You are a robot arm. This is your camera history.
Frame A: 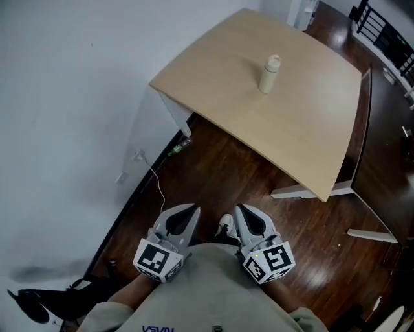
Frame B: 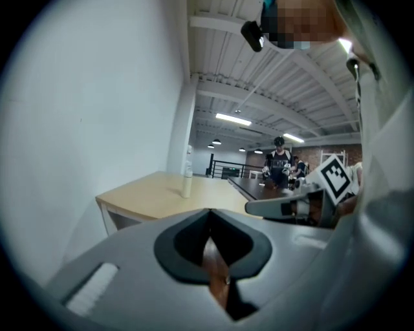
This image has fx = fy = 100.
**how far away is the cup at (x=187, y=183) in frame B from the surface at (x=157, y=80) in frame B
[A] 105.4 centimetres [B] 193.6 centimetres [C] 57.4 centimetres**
[A]

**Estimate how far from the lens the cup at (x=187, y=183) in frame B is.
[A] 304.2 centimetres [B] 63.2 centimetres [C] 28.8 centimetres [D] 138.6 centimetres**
[B]

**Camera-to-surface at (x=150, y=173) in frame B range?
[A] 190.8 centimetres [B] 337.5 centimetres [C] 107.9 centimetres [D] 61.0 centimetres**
[C]

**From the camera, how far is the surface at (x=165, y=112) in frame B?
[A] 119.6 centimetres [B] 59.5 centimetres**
[A]

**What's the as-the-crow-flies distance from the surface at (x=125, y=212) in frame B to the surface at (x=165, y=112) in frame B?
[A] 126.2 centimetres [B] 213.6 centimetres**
[A]

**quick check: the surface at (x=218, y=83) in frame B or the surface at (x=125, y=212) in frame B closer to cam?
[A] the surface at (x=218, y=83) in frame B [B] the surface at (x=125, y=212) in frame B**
[B]

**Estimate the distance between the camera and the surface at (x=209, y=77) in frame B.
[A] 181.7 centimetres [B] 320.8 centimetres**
[A]

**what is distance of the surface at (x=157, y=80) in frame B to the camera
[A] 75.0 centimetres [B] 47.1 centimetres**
[A]

